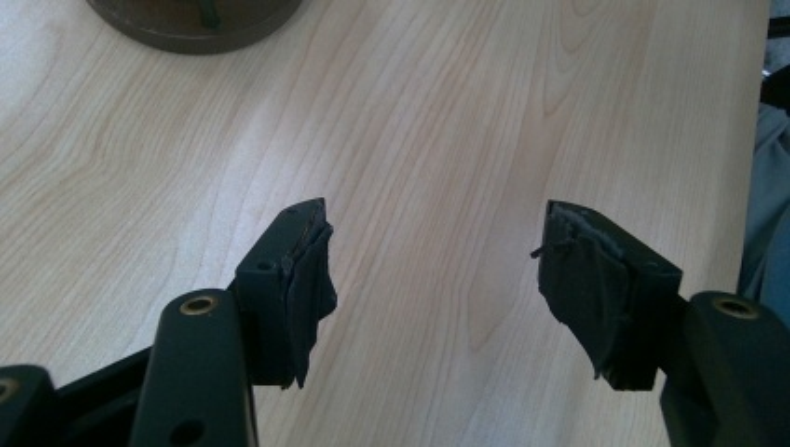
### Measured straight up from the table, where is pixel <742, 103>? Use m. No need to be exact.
Approx. 0.00 m

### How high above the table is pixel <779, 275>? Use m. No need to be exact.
Approx. 0.02 m

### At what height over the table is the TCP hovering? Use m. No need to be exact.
Approx. 0.06 m

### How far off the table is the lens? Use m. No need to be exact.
Approx. 0.17 m

